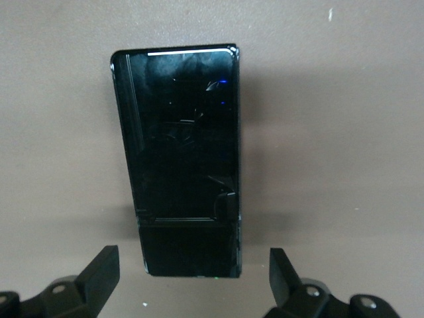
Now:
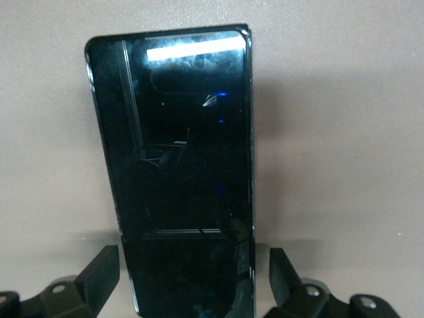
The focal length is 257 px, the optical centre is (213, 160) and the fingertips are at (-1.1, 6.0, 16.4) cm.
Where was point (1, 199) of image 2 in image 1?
[36, 177]
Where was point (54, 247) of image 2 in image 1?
[78, 217]
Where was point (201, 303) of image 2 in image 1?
[199, 262]
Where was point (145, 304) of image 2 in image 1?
[155, 264]
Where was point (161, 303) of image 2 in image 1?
[168, 264]
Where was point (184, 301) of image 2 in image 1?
[186, 261]
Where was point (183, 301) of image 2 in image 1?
[185, 262]
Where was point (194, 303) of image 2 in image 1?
[193, 263]
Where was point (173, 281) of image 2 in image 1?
[177, 249]
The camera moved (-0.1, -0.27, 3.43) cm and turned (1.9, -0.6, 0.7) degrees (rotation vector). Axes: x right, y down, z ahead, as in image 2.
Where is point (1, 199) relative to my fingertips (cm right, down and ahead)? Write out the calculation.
Match in image 1: (36, 177)
Lens distortion: small
With the camera's turn undone = (36, 177) rotated by (-1.9, 0.6, -0.7) degrees = (40, 188)
Shift in x = 40 - 1 = 39 px
Pixels from centre = 40 - 213 = -173 px
Depth = (focal length × move right - pixels from centre × move ahead) / shift = (257 × (-0.1) - (-173) × 3.43) / 39 = (-25.7 - (-593.39)) / 39 = 567.69 / 39 = 14.6 cm
Right of the camera ≈ -12.2 cm
Down from the camera ≈ 2.3 cm
From the fingertips = (right, down, depth) - fingertips = (-12.2, 2.3, 14.6) - (-1.1, 6.0, 16.4) = (-11.1, -3.7, -1.8) cm
Would closing now pinch that exact spot? no
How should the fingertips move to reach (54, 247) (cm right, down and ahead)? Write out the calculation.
Match in image 1: (78, 217)
Lens distortion: small
With the camera's turn undone = (78, 217) rotated by (-1.9, 0.6, -0.7) degrees = (81, 227)
Shift in x = 81 - 54 = 27 px
Pixels from centre = 81 - 213 = -132 px
Depth = (focal length × move right - pixels from centre × move ahead) / shift = (257 × (-0.1) - (-132) × 3.43) / 27 = (-25.7 - (-452.76)) / 27 = 427.06 / 27 = 15.8 cm
Right of the camera = (x - centre x) × depth / focal length = (54 - 213) × 15.8 / 257 = -9.8 cm
Down from the camera = (y - centre y) × depth / focal length = (247 - 160) × 15.8 / 257 = 5.3 cm
From the fingertips = (right, down, depth) - fingertips = (-9.8, 5.3, 15.8) - (-1.1, 6.0, 16.4) = (-8.7, -0.7, -0.6) cm
Would closing now pinch that exact spot? no
